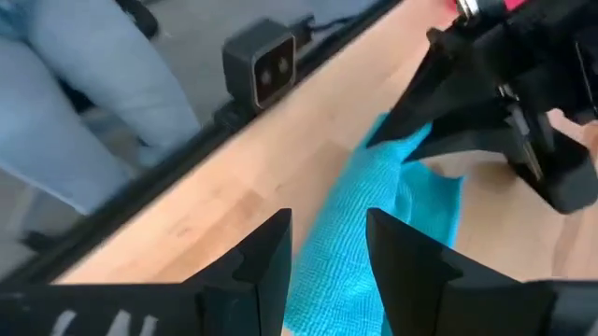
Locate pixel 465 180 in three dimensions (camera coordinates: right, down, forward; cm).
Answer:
(11.8, 0.8, 22.1)

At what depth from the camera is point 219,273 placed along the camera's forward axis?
0.061m

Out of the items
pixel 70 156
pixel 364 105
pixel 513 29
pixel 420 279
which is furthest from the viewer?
pixel 70 156

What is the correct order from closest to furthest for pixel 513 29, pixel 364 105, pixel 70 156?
pixel 513 29 → pixel 364 105 → pixel 70 156

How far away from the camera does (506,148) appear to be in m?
0.173

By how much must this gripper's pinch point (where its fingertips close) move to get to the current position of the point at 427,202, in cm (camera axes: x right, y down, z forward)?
(7.0, 0.3, 8.8)

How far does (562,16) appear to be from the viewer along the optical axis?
127 mm

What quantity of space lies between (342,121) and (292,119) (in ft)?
0.127

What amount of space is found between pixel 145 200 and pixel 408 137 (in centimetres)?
16.7

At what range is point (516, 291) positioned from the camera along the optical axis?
0.134 ft

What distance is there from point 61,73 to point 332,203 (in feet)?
1.581

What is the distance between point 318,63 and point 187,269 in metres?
0.197

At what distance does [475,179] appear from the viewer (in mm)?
222

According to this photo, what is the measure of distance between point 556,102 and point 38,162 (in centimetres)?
52.7

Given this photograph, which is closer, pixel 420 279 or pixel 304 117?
pixel 420 279

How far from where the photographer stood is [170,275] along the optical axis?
0.163 m

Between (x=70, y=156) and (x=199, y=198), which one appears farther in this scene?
(x=70, y=156)

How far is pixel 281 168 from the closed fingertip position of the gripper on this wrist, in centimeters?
10.3

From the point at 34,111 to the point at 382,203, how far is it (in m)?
0.458

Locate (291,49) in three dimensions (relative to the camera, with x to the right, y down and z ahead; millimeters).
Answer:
(-9, -82, 206)

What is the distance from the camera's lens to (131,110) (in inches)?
17.55

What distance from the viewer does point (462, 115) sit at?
0.182 metres

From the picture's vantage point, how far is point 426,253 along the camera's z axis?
6.9 cm

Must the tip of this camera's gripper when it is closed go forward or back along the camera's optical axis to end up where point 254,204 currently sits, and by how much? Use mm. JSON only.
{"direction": "forward", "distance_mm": 81}

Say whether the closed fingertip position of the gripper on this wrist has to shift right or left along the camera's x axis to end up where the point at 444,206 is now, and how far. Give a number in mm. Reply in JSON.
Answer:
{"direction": "right", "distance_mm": 81}

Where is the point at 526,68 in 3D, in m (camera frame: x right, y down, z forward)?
(0.109, -0.049, 0.146)
